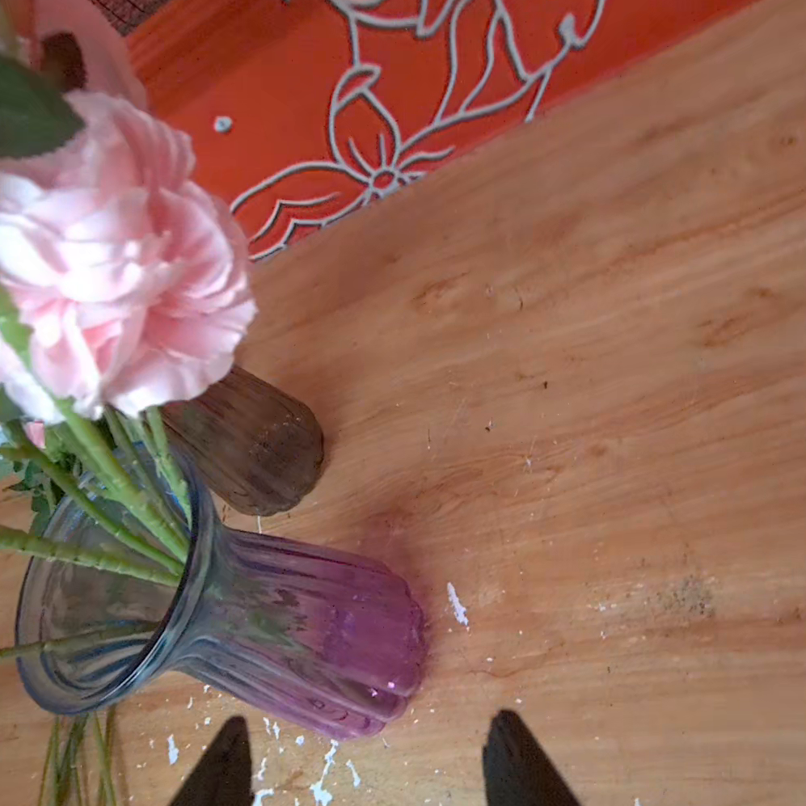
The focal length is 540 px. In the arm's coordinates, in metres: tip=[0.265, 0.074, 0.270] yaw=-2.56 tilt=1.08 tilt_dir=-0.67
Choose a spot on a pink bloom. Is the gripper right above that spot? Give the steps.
Pink bloom: pixel (112, 245)
Spot straight below the gripper: (608, 755)
Gap right in the image: about -0.032 m
Gap up in the image: about 0.083 m
Image right, in the arm's axes = (cos(yaw), sin(yaw)) = (cos(-2.56), sin(-2.56)) = (-0.836, -0.549)
Image up, in the arm's axes = (-sin(yaw), cos(yaw)) = (0.549, -0.836)
Move = gap right * image right + gap up * image up = -0.032 * (-0.836, -0.549) + 0.083 * (0.549, -0.836) = (0.072, -0.052) m
New position = tip + move = (0.265, 0.074) + (0.072, -0.052) = (0.337, 0.022) m
Distance to move = sqrt(0.072^2 + (-0.052)^2) = 0.089 m
Lined up (within 0.02 m)? 0.089 >= 0.02, so no
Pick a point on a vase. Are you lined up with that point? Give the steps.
Vase: pixel (290, 622)
Spot straight below the gripper: (608, 755)
Gap right in the image: about -0.113 m
Gap up in the image: about 0.053 m
Image right, in the arm's axes = (cos(yaw), sin(yaw)) = (cos(-2.56), sin(-2.56)) = (-0.836, -0.549)
Image up, in the arm's axes = (-sin(yaw), cos(yaw)) = (0.549, -0.836)
Move = gap right * image right + gap up * image up = -0.113 * (-0.836, -0.549) + 0.053 * (0.549, -0.836) = (0.124, 0.018) m
New position = tip + move = (0.265, 0.074) + (0.124, 0.018) = (0.389, 0.092) m
Distance to move = sqrt(0.124^2 + 0.018^2) = 0.125 m
Lined up (within 0.02 m)? 0.125 >= 0.02, so no
